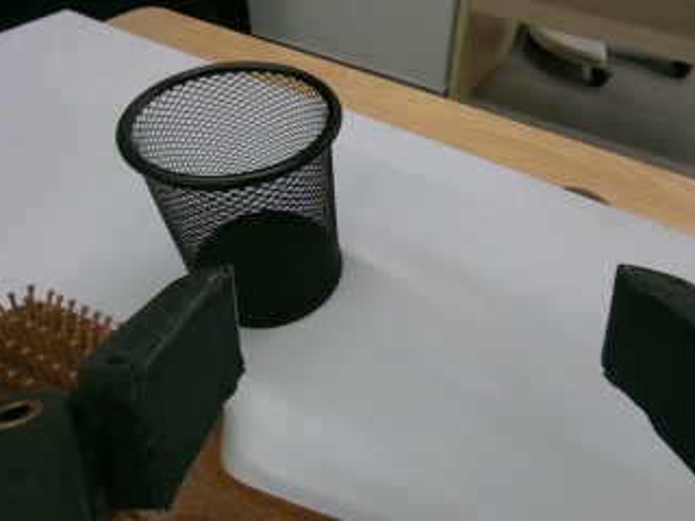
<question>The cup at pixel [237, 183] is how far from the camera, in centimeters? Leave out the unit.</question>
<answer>17.1</answer>
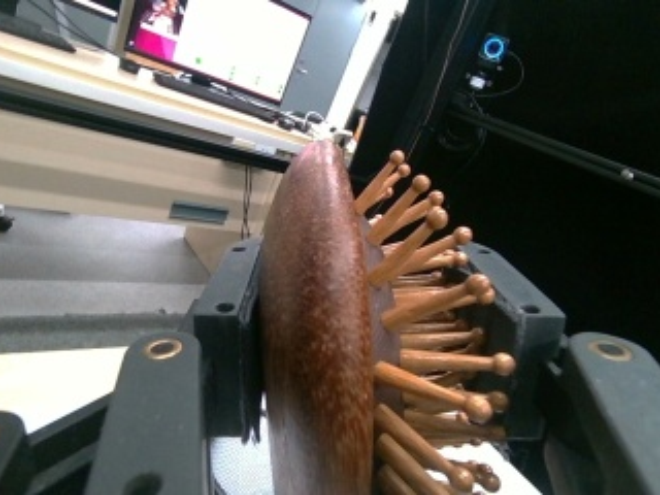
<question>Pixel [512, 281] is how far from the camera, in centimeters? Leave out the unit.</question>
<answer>9.4</answer>
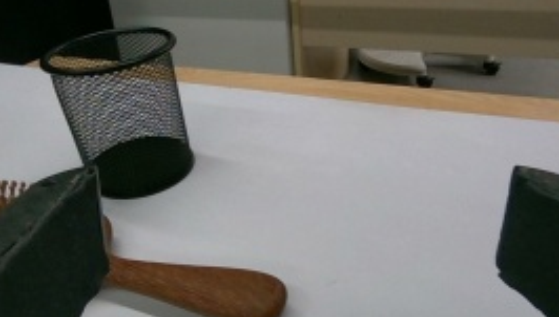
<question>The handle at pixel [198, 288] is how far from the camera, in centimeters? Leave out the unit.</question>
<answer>21.9</answer>
